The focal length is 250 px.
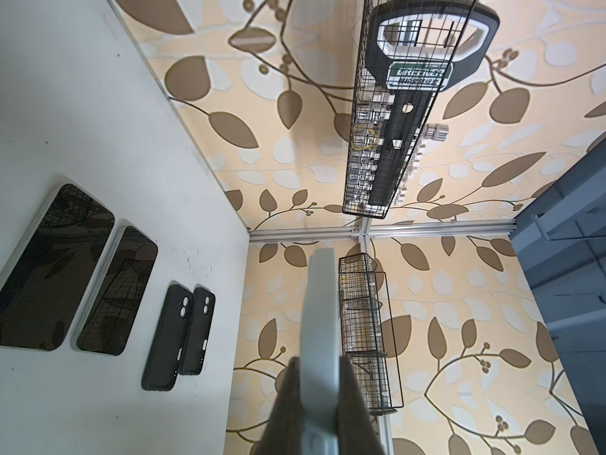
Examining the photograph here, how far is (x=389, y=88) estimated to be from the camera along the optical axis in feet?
1.007

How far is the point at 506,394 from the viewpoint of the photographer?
655 mm

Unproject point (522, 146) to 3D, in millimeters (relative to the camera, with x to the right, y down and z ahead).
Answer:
(533, -182, 578)

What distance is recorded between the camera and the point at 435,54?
0.266 metres

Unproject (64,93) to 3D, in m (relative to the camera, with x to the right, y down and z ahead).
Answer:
(-0.256, -0.136, 0.292)

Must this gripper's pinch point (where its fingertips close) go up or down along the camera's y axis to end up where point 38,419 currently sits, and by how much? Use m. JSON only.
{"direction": "down", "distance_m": 0.117}

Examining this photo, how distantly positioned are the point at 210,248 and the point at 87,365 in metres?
0.322

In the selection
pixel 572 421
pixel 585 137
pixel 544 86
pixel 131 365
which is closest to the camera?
pixel 131 365

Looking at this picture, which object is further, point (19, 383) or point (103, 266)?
point (103, 266)

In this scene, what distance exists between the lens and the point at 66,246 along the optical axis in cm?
27.8

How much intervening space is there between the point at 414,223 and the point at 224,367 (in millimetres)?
729

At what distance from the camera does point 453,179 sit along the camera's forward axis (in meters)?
0.688

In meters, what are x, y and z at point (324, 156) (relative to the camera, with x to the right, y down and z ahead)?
(0.054, -0.164, 0.628)

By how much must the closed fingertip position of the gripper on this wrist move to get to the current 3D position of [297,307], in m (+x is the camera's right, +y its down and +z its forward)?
(-0.020, 0.195, 0.744)

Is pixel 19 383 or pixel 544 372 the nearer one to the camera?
pixel 19 383

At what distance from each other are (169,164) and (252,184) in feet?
0.893

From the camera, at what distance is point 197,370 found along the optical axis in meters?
0.520

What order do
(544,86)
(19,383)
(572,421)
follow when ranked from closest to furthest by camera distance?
(19,383), (544,86), (572,421)

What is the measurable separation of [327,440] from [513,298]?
0.981 metres

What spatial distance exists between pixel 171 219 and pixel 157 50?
262 mm

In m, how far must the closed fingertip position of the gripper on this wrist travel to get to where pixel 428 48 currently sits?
0.318

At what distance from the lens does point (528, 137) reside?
55.5 cm

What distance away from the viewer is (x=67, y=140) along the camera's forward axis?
0.292 m

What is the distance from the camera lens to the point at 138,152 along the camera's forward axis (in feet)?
1.296

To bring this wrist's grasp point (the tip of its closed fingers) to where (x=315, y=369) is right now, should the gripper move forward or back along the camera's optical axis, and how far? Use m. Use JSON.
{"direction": "back", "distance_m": 0.022}

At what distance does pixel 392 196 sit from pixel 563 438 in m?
0.760
